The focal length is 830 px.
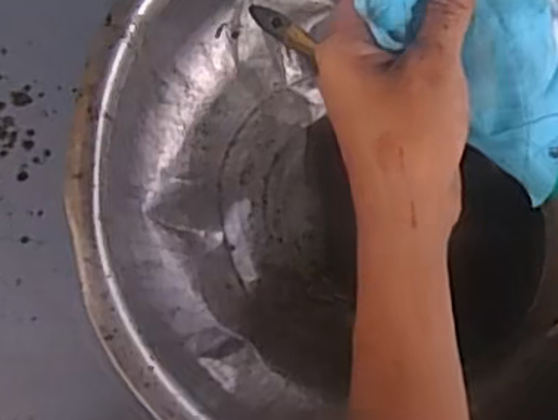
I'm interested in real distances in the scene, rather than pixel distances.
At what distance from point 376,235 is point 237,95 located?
461 millimetres

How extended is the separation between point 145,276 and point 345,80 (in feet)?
1.280

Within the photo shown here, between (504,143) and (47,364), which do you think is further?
(47,364)

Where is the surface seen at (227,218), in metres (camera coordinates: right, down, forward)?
(-0.048, 0.007, 0.770)

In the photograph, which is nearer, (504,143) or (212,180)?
(504,143)

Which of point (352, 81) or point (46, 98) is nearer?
point (352, 81)

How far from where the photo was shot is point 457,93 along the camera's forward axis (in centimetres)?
35.6

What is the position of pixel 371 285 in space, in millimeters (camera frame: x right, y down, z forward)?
(39, 31, 353)

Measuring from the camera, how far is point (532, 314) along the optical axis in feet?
2.527

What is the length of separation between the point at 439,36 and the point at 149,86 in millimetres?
418

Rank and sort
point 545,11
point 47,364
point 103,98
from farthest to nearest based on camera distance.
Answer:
point 47,364 > point 103,98 > point 545,11

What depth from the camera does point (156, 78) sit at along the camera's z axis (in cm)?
74.0

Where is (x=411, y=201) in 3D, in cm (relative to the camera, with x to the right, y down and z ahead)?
(5.6, -0.4, 34.8)

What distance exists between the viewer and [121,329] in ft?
1.955

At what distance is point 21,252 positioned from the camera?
2.548ft

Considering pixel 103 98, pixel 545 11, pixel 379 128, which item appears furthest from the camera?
pixel 103 98

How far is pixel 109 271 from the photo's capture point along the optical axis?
611mm

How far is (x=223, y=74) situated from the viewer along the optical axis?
0.782 m

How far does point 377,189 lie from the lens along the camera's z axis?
13.80 inches

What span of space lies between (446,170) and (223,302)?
0.428m

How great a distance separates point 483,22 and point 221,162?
1.413ft

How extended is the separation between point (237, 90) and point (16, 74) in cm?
22.6

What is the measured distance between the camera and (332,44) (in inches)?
14.70
